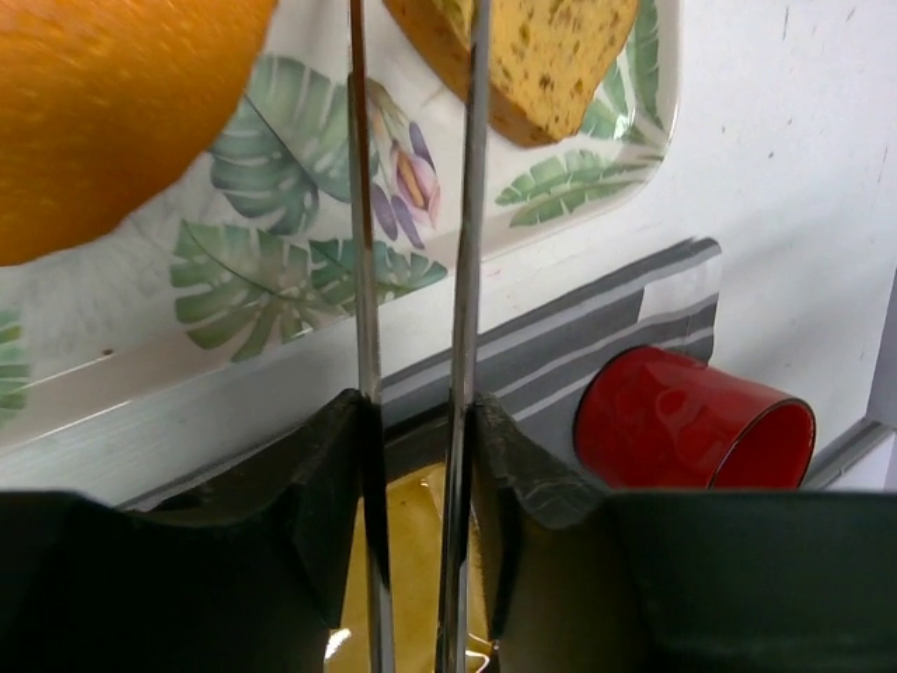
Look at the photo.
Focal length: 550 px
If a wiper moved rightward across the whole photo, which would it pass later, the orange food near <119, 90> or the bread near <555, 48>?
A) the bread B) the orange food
A) the bread
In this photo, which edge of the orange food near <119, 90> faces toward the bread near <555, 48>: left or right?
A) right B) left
A) right
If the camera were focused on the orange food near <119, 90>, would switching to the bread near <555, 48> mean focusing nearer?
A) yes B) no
B) no
